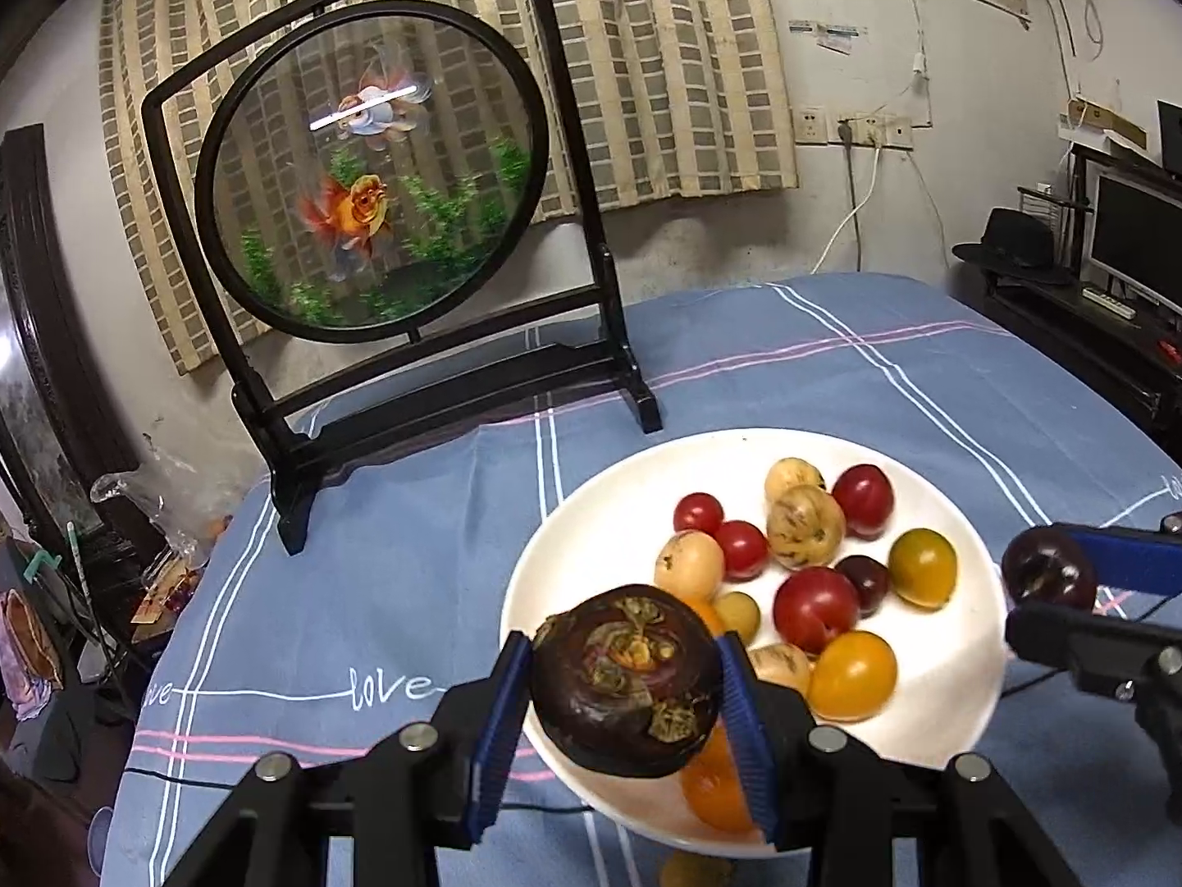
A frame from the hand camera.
<question>Planning a pinch grasp: is the dark fruit at 627,668 narrower than the 8 centimetres finger gap?</question>
<answer>Yes</answer>
<question>how far away is the white plate at 604,538 from the black stand at 299,461</question>
<answer>Around 33.4 centimetres</answer>
<question>For the dark fruit at 627,668 and the white plate, which is farther from the camera?</question>
<answer>The white plate</answer>
<question>Compute the depth of the black stand at 299,461 in camera coordinates.</question>
<answer>Around 42.1 centimetres</answer>
